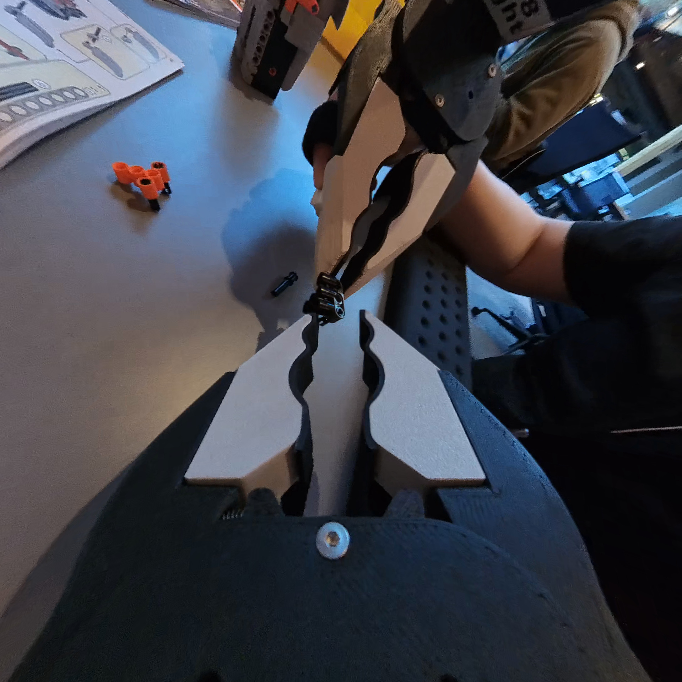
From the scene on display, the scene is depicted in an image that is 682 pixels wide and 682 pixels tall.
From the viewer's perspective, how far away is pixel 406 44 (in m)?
0.131

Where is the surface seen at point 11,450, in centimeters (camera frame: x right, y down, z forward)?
(-11.3, 3.8, 9.8)

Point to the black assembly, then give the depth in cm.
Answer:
[329, 297], 14.4 cm

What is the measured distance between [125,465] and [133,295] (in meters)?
0.078

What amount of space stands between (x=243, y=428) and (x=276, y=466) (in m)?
0.015

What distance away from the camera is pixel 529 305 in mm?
2803

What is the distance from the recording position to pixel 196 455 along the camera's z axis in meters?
0.069

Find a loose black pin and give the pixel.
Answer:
(284, 284)

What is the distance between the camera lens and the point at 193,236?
0.562 ft

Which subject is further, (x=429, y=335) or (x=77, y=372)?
(x=429, y=335)

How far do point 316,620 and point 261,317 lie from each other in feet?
0.503

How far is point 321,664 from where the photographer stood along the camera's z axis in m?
0.038

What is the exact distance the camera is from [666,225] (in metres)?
0.276

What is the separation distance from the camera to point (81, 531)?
10.0 cm

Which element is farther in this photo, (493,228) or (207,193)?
(493,228)

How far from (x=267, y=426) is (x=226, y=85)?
0.307m

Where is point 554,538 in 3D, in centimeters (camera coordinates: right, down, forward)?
(4.0, 3.7, 5.4)

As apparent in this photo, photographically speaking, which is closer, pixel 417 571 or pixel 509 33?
pixel 417 571

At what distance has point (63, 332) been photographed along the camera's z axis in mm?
118
